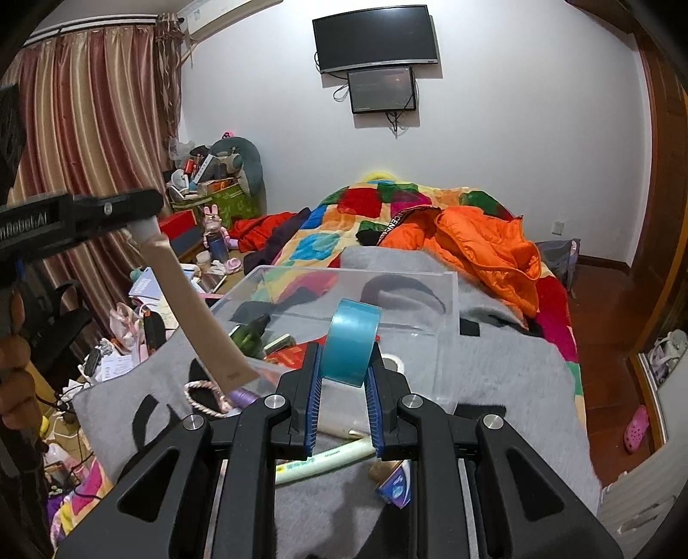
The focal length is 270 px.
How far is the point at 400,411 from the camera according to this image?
0.073m

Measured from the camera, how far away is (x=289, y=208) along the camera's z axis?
2015 millimetres

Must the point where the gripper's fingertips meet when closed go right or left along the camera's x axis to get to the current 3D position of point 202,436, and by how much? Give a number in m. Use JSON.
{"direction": "left", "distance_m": 0.038}

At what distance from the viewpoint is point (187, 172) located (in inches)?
68.45

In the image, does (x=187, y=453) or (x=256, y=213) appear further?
(x=256, y=213)

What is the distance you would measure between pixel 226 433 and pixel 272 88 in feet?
6.719

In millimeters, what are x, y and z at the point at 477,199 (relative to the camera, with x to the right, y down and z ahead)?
(488, -301, 809)

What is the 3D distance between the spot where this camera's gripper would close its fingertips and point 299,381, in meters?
0.044

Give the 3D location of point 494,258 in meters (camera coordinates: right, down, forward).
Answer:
(0.298, -0.051, 0.446)

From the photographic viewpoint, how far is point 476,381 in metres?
0.225

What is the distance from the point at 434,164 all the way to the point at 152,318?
170.1 centimetres

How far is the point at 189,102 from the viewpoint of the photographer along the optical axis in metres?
1.623

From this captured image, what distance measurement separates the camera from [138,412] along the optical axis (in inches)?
8.90

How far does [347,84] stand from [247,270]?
1.338 metres

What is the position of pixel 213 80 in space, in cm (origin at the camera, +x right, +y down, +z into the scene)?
(-100.4, -164.6, 147.6)

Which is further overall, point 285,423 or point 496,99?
point 496,99

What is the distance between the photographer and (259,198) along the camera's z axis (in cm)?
201.1

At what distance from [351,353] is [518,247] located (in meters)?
0.559

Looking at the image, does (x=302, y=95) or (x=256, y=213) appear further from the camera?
(x=256, y=213)

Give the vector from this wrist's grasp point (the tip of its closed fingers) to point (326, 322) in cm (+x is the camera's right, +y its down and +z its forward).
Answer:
(-1.8, 1.3, 22.1)

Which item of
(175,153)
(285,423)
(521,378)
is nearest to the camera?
(285,423)

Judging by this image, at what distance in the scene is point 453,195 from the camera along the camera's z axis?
34.83 inches

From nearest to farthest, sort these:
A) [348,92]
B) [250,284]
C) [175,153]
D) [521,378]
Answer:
[521,378] < [250,284] < [348,92] < [175,153]

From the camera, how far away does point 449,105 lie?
1.239 meters

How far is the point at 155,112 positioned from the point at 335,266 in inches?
80.33

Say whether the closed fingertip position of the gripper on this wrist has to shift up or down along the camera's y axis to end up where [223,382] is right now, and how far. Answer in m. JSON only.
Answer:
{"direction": "down", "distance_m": 0.033}
